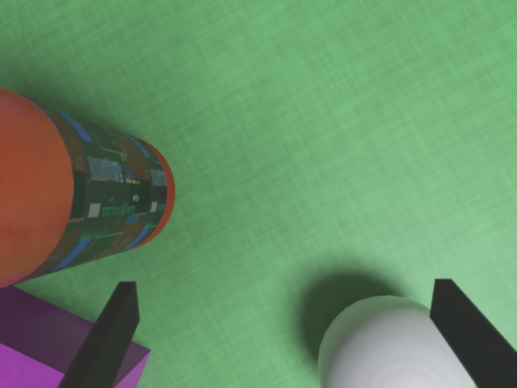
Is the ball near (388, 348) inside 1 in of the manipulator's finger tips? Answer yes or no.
no

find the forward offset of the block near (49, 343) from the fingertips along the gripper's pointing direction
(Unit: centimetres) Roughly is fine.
around 6 cm

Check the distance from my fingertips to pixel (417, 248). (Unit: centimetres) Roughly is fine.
around 12 cm

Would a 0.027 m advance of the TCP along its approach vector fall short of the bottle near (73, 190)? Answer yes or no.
no

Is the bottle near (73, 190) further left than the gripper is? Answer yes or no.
yes

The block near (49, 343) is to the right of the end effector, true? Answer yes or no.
no

